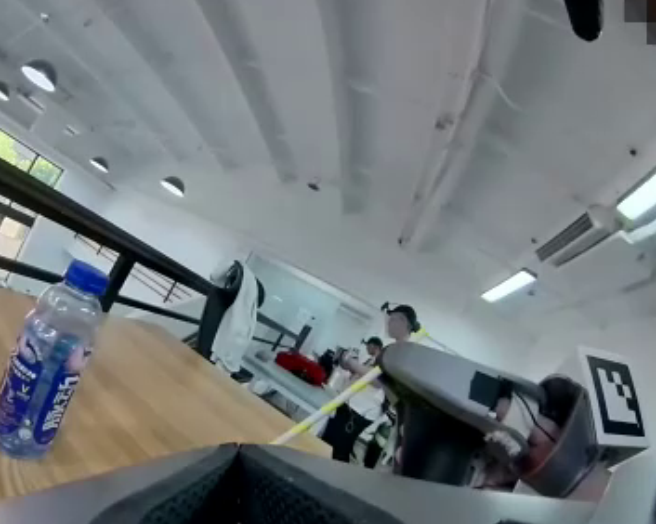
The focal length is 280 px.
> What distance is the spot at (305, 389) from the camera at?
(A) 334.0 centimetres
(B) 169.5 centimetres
(B)
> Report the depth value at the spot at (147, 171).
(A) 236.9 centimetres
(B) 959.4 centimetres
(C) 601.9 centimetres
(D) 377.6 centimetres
(C)
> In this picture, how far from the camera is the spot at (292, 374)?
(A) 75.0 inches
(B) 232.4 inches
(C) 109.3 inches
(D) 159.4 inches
(A)
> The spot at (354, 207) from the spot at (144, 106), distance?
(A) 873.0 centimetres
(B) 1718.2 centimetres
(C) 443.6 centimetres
(C)
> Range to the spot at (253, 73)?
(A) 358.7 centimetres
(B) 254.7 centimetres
(A)
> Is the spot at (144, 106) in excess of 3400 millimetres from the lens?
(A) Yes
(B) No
(A)
